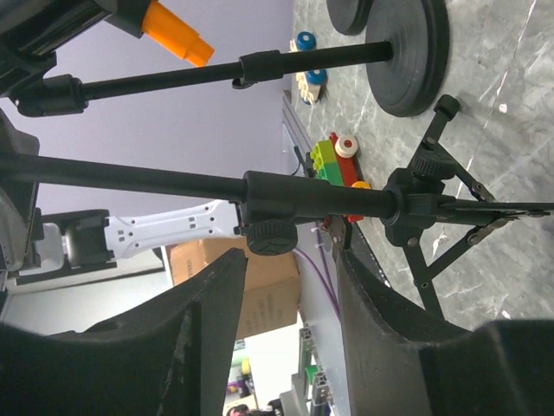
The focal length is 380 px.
Question: In terms of distance to the camera, which is greater: the surface at [219, 297] or the surface at [274, 107]?
Answer: the surface at [274, 107]

Question: Depth reading at the surface at [334, 209]? Roughly is fine.
Answer: 189 mm

Question: What depth would a depth sensor at the camera report for the surface at [327, 148]? Roughly is fine.
Answer: 472 mm

Question: Give the range difference of the surface at [465, 110] relative to the surface at [197, 369]. Roughly is fine.
Answer: 177 mm

Question: Distance of the surface at [80, 146] from the lens? Roughly is fine.
Answer: 775 mm

